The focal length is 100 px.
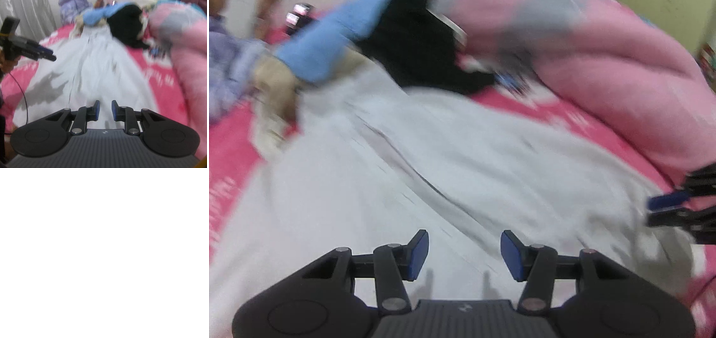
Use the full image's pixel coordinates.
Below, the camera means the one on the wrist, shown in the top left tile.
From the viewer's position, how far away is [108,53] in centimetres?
35.7

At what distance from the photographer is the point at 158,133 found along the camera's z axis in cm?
5.3

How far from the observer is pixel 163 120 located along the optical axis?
0.214 feet

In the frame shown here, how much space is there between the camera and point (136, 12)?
0.382m

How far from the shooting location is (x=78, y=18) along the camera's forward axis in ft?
1.600

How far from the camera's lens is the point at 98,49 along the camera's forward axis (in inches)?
15.21

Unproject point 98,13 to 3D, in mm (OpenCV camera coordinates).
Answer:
(-41, -427, 428)

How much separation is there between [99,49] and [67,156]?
39.8 centimetres

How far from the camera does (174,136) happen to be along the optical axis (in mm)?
46

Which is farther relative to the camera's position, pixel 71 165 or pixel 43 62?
pixel 43 62

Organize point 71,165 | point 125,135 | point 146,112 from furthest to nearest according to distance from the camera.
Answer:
1. point 146,112
2. point 125,135
3. point 71,165

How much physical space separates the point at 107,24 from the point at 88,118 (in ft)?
1.796

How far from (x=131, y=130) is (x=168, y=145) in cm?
2.9

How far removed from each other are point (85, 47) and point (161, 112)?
40.1 cm

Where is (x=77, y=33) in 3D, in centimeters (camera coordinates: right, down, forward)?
(-17.0, -33.3, 51.0)

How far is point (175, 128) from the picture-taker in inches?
2.11

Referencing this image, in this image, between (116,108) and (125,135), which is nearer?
(125,135)
